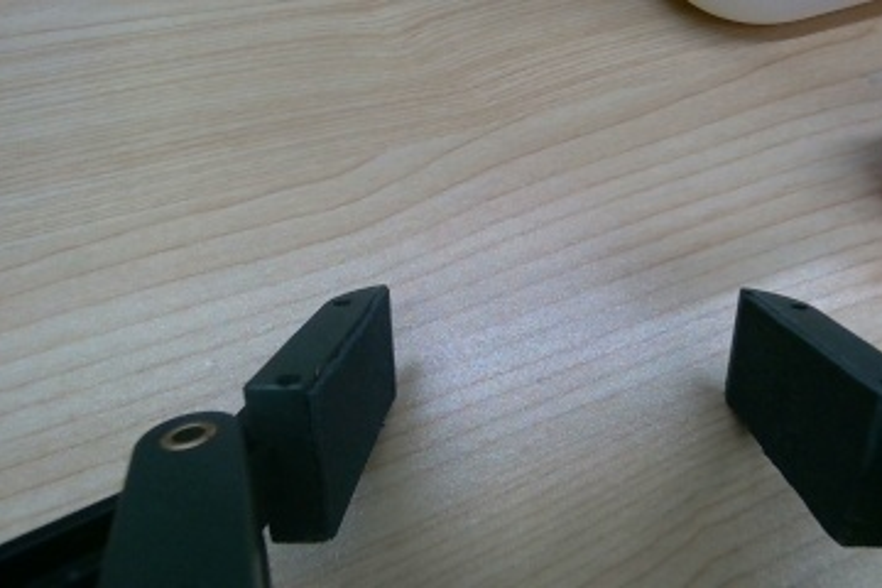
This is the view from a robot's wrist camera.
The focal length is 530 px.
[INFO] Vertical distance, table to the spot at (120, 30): 0 mm
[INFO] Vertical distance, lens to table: 103 mm
